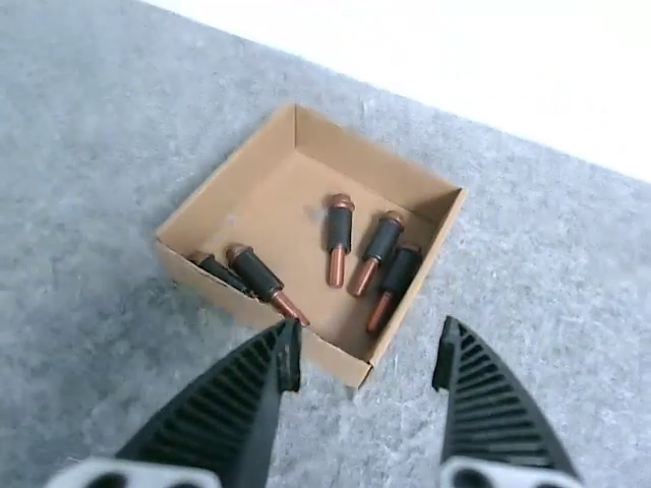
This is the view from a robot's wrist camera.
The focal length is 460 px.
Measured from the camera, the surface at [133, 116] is 401 millimetres away.
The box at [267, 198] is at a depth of 372 millimetres.
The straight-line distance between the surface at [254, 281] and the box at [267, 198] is 88 millimetres.
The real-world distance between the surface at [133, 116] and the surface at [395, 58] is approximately 239 millimetres.
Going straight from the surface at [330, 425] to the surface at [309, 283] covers 99 millimetres.
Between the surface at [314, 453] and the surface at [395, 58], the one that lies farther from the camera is the surface at [395, 58].
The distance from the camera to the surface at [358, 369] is 262 millimetres.
